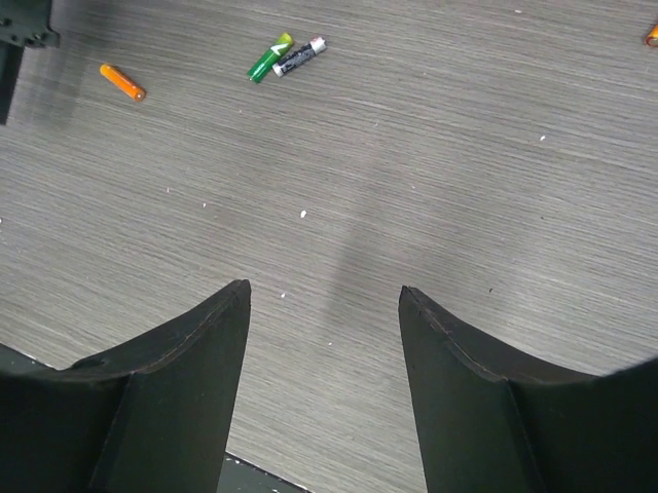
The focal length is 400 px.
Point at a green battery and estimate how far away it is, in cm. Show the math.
Location: (280, 48)
Edge pixels: (251, 79), (290, 35)
Size in pixels = √((290 - 251)² + (79 - 35)²) = 59 px
True size ≈ 4.3 cm
Depth = focal length · true size / size in pixels = 400 · 4.3 / 59 = 29.2 cm
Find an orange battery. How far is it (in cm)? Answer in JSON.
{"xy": [110, 72], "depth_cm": 32.5}
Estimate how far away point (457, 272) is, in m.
0.275
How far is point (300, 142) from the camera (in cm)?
30.1
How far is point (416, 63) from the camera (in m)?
0.287
